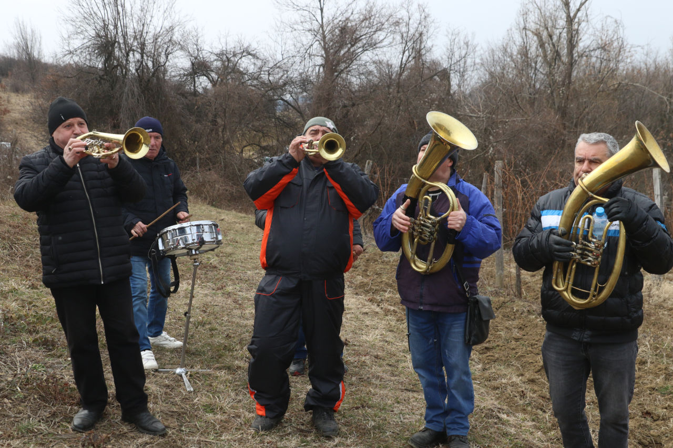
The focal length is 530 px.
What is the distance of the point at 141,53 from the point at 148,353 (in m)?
17.1

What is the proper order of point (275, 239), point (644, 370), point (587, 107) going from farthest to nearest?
point (587, 107) → point (644, 370) → point (275, 239)

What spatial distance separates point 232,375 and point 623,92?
1837cm

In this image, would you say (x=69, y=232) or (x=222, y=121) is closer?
(x=69, y=232)

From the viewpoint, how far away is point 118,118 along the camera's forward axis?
59.9ft

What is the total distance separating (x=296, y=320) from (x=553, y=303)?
1.56 m

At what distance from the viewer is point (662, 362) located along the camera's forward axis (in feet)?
16.0

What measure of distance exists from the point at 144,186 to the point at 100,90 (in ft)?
56.2

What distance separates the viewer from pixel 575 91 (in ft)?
55.5

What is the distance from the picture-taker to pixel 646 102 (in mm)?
19438

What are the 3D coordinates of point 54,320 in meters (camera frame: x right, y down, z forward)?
(-2.62, 0.90, 4.89)

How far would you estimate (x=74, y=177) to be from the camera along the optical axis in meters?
3.12

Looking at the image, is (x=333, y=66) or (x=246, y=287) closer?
(x=246, y=287)

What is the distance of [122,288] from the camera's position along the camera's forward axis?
3.22m

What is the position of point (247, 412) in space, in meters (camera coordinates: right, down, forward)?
(-0.63, 1.33, 3.72)

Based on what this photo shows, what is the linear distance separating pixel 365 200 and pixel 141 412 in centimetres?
195

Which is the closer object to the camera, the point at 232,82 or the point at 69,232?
the point at 69,232

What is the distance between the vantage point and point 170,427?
340 centimetres

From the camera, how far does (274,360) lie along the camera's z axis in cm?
337

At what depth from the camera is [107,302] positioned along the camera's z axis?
10.4 ft

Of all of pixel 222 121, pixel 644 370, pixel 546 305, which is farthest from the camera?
pixel 222 121

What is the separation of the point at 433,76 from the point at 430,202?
50.2 ft

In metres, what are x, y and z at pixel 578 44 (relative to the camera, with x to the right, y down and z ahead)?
(8.14, -6.04, 17.66)
